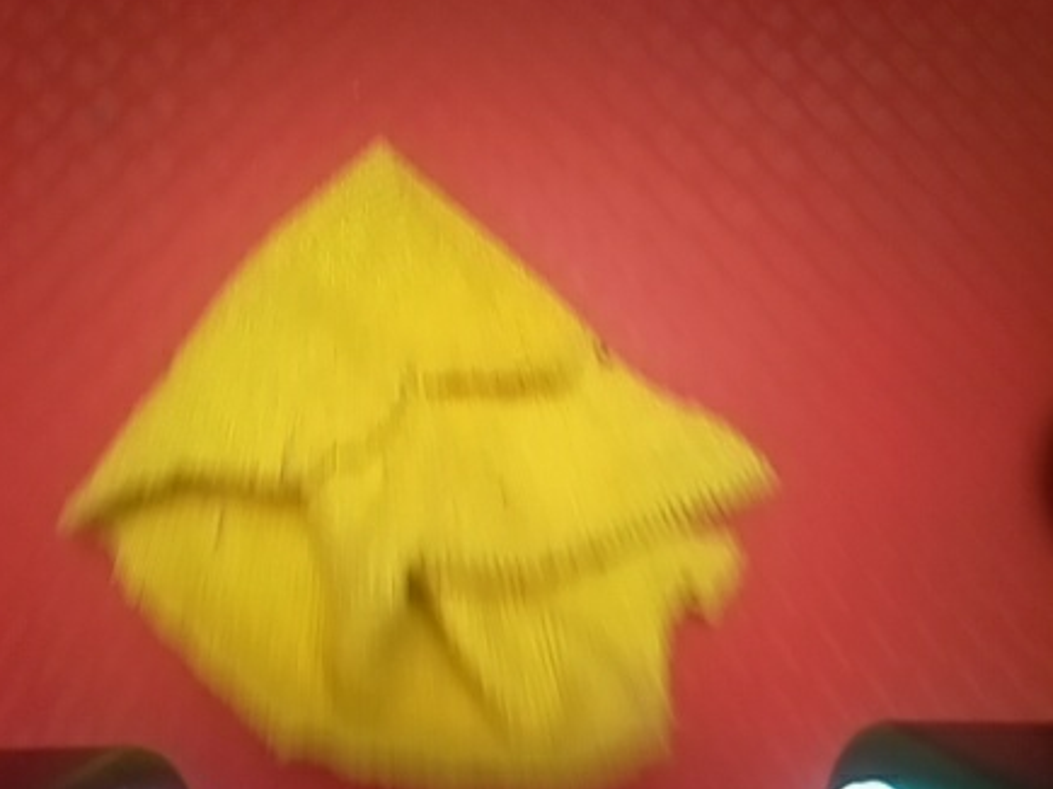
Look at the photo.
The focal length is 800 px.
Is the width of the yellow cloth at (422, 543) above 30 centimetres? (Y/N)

N

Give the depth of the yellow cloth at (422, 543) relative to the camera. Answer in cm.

16.7 centimetres

